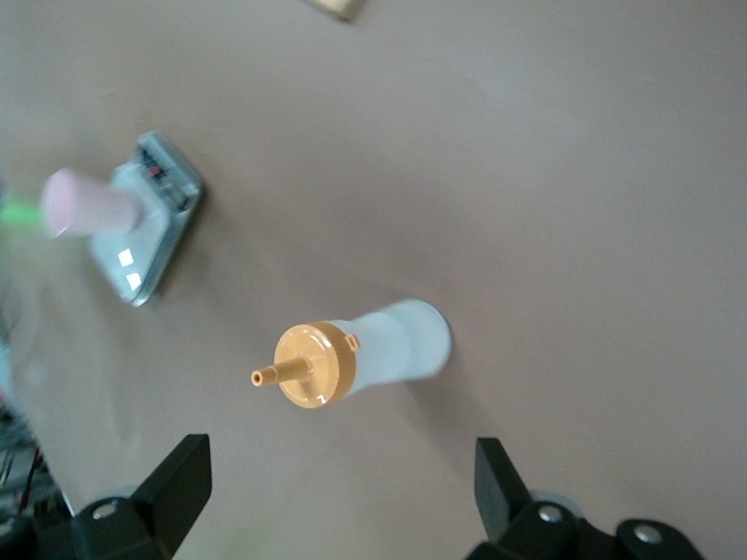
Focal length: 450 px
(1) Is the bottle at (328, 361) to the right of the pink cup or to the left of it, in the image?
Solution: Right
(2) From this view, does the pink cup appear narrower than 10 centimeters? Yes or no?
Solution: Yes
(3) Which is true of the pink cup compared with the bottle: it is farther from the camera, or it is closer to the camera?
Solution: Farther
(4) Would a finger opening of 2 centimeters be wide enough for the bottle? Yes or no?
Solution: No
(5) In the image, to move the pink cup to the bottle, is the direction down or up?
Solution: Down
